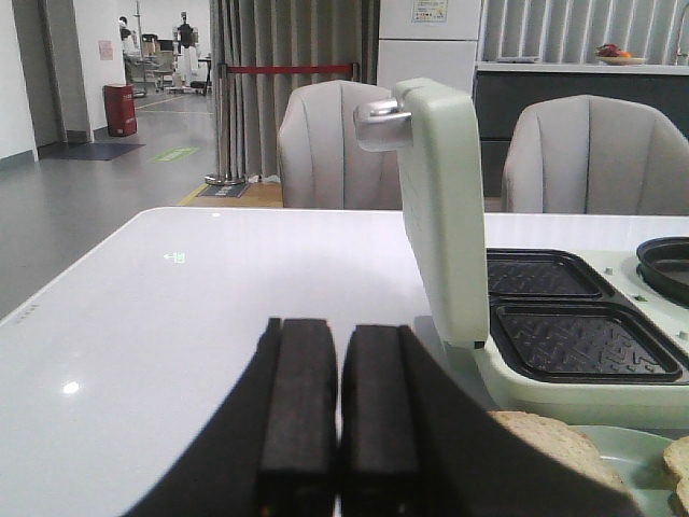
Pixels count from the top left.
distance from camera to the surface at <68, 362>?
about 18.5 inches
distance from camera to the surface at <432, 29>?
about 119.6 inches
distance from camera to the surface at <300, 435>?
about 3.1 inches
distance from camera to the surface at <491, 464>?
about 2.7 inches
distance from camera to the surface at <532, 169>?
about 51.3 inches
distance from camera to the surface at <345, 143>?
about 68.3 inches
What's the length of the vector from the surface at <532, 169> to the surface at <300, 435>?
about 52.1 inches
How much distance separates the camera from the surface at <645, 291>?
about 18.8 inches
